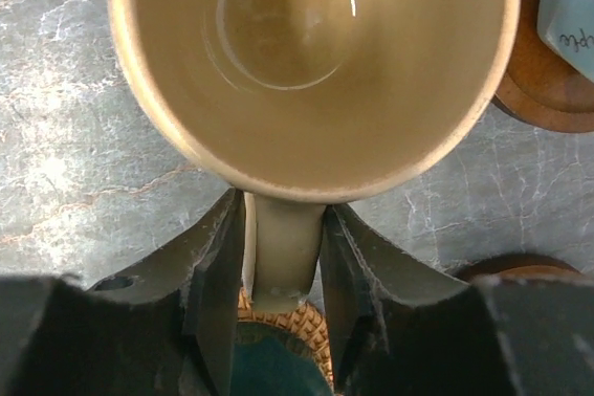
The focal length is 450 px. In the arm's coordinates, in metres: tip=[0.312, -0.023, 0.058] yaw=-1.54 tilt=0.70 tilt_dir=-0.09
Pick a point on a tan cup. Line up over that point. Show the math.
Tan cup: pixel (314, 7)
Spot straight below the gripper: (281, 197)
Gap right in the picture ~ 0.014 m
Gap up in the picture ~ 0.063 m
Picture right, in the arm's axes = (cos(yaw), sin(yaw)) = (cos(-1.54), sin(-1.54)) = (0.031, -1.000)
Picture up, in the arm's axes = (-sin(yaw), cos(yaw)) = (1.000, 0.031)
Move = gap right * picture right + gap up * picture up = 0.014 * (0.031, -1.000) + 0.063 * (1.000, 0.031) = (0.063, -0.012) m
New position = tip + move = (0.312, -0.023) + (0.063, -0.012) = (0.375, -0.035) m
Distance to move = sqrt(0.063**2 + (-0.012)**2) = 0.064 m
Lined up before moving (within 0.02 m)? 0.064 >= 0.02, so no
